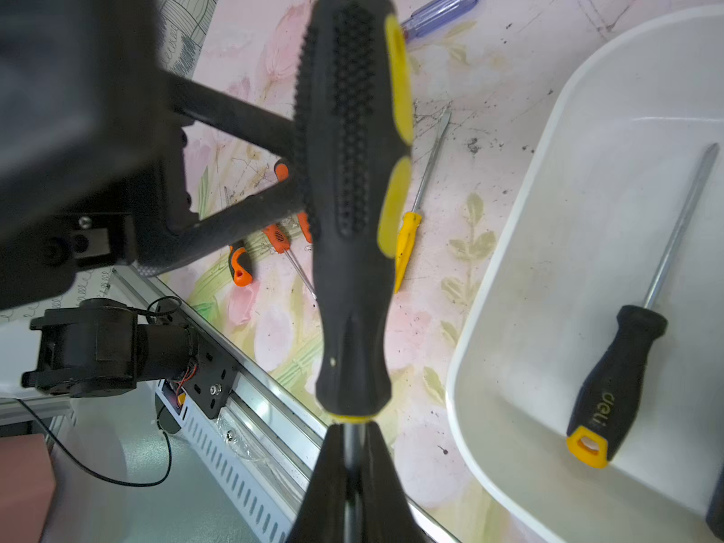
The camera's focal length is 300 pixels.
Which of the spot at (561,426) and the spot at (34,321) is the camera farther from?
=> My answer is the spot at (34,321).
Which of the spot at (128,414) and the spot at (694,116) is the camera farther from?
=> My answer is the spot at (128,414).
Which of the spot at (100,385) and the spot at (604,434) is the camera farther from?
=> My answer is the spot at (100,385).
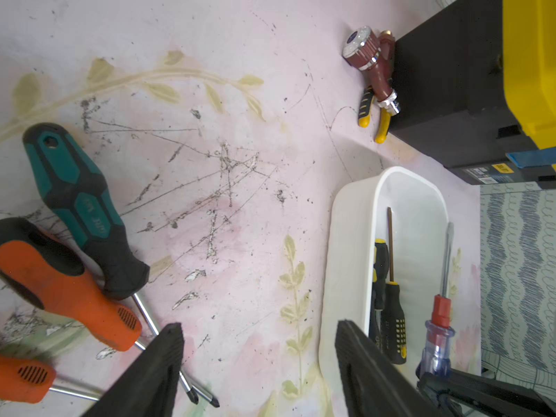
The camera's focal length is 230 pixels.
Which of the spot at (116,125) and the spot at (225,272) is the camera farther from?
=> My answer is the spot at (225,272).
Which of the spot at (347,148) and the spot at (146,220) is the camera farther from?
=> My answer is the spot at (347,148).
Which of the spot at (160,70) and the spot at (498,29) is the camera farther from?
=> My answer is the spot at (498,29).
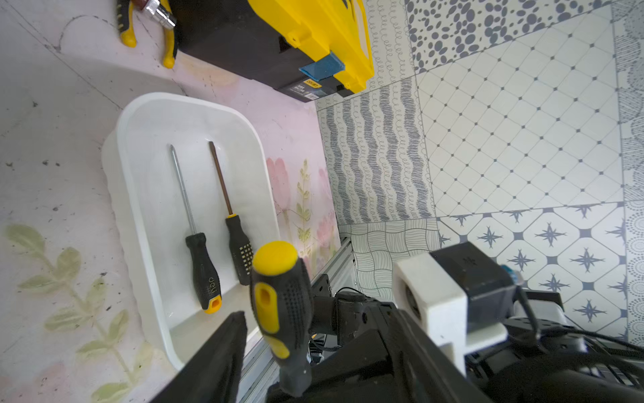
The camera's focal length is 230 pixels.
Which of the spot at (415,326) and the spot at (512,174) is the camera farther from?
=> My answer is the spot at (512,174).
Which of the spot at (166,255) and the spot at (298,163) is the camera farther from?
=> My answer is the spot at (298,163).
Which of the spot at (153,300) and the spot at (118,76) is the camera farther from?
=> My answer is the spot at (118,76).
